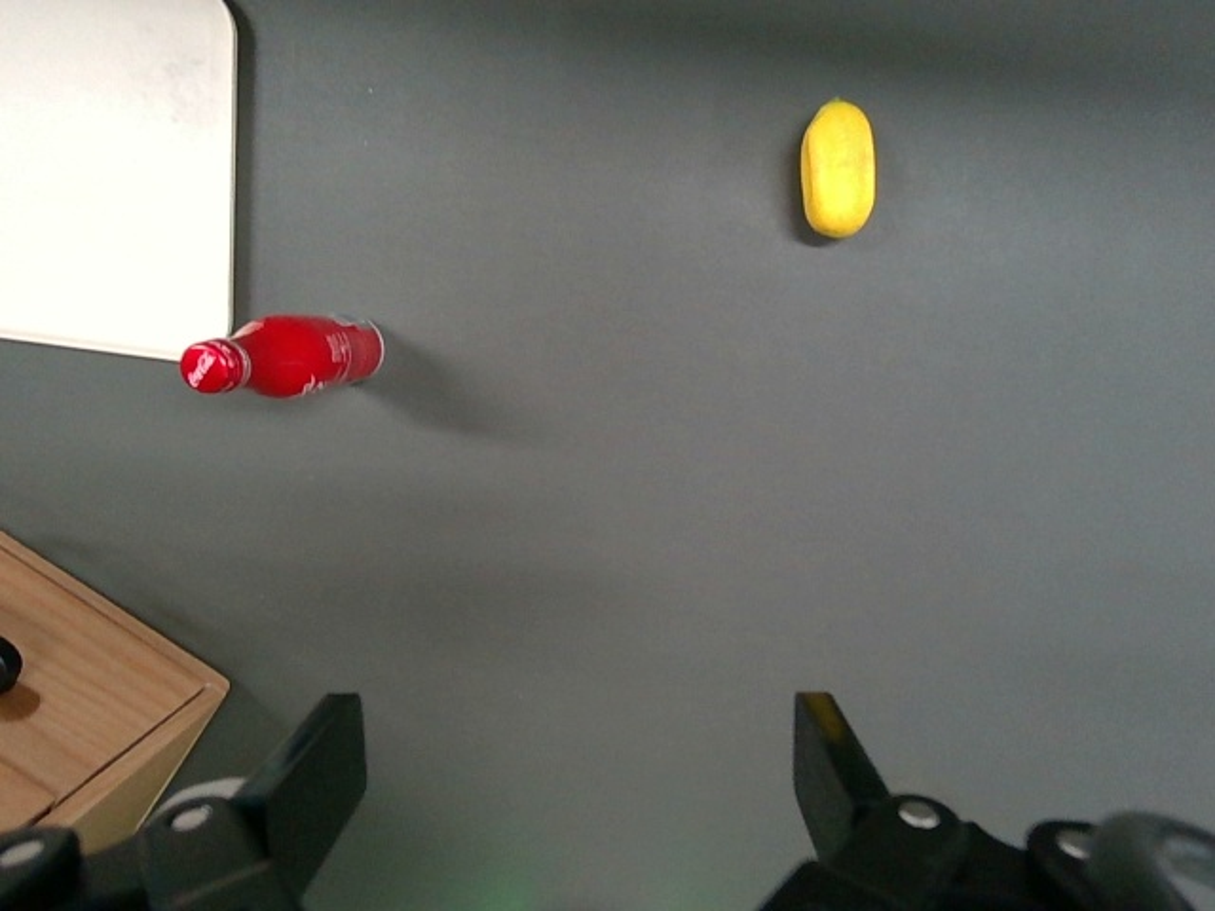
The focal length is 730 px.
[request] Right or left: which way would the bottle need to move to be horizontally centred in the frame?
[reply] Right.
[request] Given a 1.1in finger opening, is the yellow lemon narrow enough?
[reply] No.
[request] Could you work out how the yellow lemon at <838, 169> must move to reach the bottle at <285, 353>, in terms of the camera's left/right, up/down and forward/back? Measure in inches.
[reply] Left 13.2in, down 4.9in and back 1.6in.
